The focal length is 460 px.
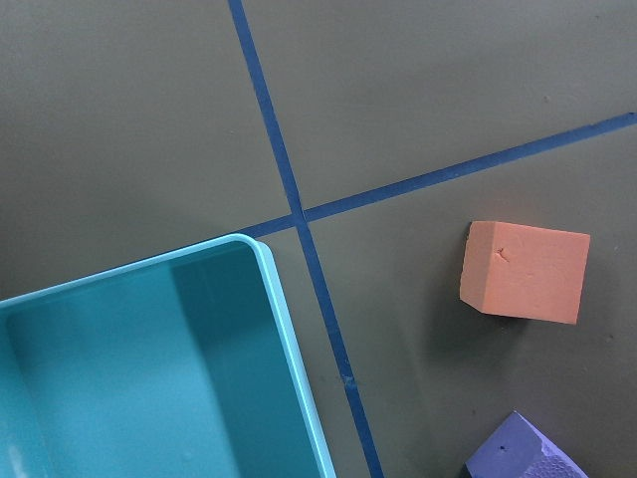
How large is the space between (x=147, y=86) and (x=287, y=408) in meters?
0.275

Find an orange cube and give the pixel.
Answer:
(525,270)

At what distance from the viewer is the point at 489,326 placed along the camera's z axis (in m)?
0.365

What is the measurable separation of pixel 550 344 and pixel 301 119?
0.864 ft

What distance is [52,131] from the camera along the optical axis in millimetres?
361

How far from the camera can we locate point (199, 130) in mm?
359

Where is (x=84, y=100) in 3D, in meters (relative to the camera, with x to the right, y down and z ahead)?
(-0.183, -0.110, 0.359)

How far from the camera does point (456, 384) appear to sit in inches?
14.49

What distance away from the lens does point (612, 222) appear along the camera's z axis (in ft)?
1.177

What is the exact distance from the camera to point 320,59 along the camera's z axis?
0.355m

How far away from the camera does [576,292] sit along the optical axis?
30.3 centimetres

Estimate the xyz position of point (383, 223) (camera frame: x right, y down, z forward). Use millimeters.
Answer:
(51, -14, 362)

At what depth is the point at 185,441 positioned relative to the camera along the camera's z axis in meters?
0.371

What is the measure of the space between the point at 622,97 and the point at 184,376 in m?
0.404

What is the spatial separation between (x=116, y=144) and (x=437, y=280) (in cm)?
27.2
